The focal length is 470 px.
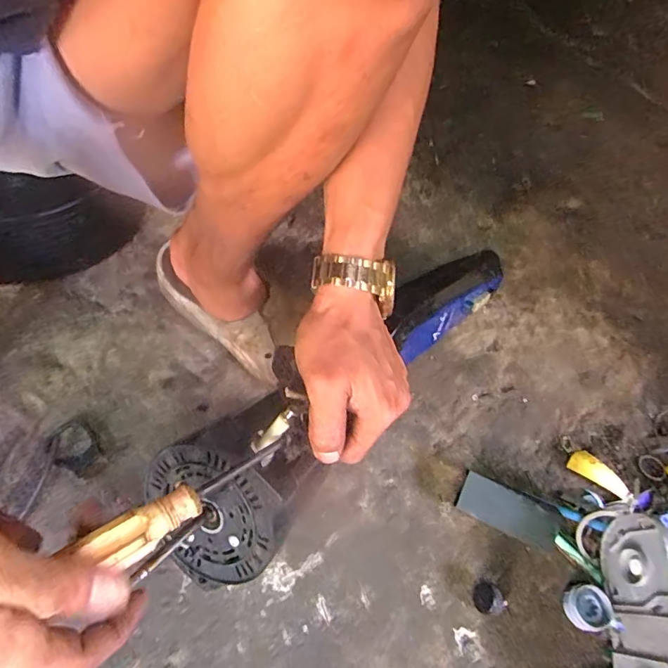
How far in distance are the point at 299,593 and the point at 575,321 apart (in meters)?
0.47

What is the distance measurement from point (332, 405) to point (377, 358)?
4.8 cm

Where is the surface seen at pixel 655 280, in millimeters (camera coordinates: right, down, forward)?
(473, -78, 691)

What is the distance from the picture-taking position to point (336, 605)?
0.43 metres

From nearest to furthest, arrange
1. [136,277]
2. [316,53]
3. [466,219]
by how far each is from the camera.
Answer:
1. [316,53]
2. [136,277]
3. [466,219]

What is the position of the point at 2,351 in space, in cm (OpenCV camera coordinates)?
(-37.0, 1.9, 52.5)

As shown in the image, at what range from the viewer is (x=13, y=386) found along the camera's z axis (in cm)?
50.2

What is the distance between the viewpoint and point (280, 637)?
0.41 metres

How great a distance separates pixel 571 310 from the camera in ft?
2.07

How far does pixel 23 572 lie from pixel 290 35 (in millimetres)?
251

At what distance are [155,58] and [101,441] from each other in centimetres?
36.1

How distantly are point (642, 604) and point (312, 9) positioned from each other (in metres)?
0.49

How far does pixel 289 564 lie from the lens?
0.44 m

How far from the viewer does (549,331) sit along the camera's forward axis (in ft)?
2.01

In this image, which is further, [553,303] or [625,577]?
[553,303]

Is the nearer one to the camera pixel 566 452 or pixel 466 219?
pixel 566 452

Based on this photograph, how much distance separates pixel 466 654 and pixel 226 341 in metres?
0.38

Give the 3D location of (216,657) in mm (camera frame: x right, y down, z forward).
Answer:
(-98, 272, 394)

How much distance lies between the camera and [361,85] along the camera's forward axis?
22.6cm

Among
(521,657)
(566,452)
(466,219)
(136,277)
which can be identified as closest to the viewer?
(521,657)

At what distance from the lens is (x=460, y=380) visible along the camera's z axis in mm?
567

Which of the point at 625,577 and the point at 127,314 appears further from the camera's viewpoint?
the point at 127,314

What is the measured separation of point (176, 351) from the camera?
0.55m
